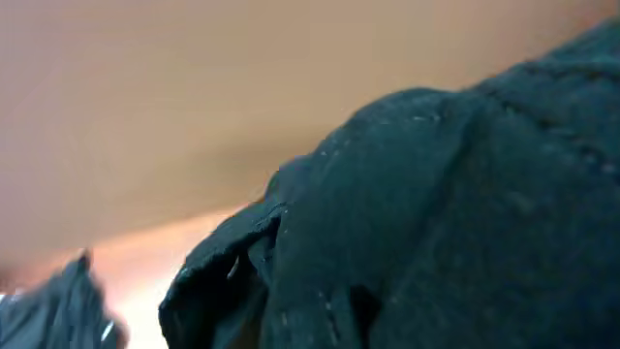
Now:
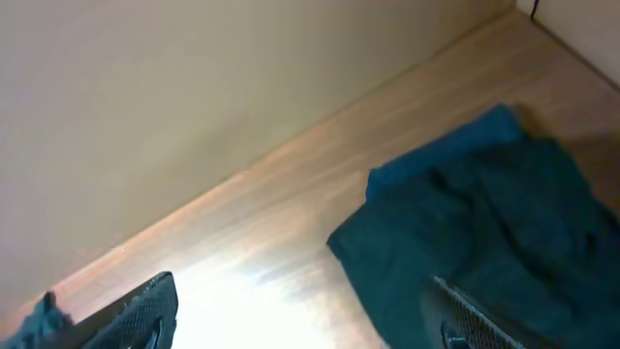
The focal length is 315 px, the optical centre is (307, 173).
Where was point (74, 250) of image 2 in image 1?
[131, 215]
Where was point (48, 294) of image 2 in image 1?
[86, 254]
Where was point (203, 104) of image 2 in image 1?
[358, 85]
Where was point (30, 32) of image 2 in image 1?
out of view
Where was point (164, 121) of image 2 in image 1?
[305, 93]
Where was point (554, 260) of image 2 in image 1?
out of view
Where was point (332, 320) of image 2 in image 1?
out of view
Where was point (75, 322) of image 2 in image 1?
[106, 295]
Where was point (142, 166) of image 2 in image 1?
[251, 141]
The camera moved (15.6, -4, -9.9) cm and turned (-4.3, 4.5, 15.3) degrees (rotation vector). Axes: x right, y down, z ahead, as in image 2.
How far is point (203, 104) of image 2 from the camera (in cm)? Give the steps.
Same point in image 1: (358, 85)
Lens distortion: small
With the camera's turn undone = (358, 85) rotated by (4.3, -4.5, -15.3) degrees = (306, 53)
Disparity in x = 306 - 203 = 103 px
Pixels from centre = 306 - 307 = -1 px
Depth = (focal length × move right - pixels from centre × move ahead) / disparity = (315 × 15.6 - (-1) × (-9.9)) / 103 = (4914 - 9.9) / 103 = 4904.1 / 103 = 47.6 cm
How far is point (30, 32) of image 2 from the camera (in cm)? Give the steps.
Same point in image 1: out of view, so can't triangulate
Depth ≈ 32.0 cm
